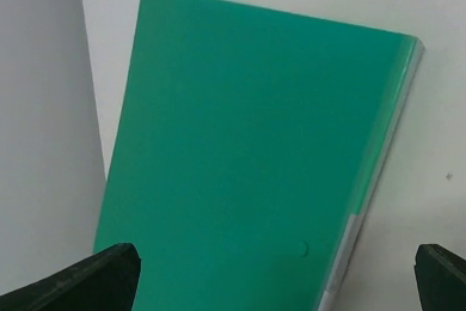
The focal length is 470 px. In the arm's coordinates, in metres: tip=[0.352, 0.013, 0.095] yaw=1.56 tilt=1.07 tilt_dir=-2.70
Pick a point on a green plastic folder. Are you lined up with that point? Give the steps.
Green plastic folder: at (259, 117)
Going straight down, the gripper lands at: (405, 240)
Error right in the picture ≈ -0.078 m
Error up in the picture ≈ 0.066 m
Picture right, in the arm's axes = (cos(yaw), sin(yaw)) = (cos(1.56), sin(1.56)) = (0.011, 1.000)
Picture up, in the arm's axes = (-sin(yaw), cos(yaw)) = (-1.000, 0.011)
Move = error right × picture right + error up × picture up = -0.078 × (0.011, 1.000) + 0.066 × (-1.000, 0.011) = (-0.067, -0.077) m
New position = tip + move = (0.352, 0.013) + (-0.067, -0.077) = (0.285, -0.064) m
Distance to move = √((-0.067)² + (-0.077)²) = 0.102 m
Lined up (within 0.02 m)? 0.102 ≥ 0.02, so no
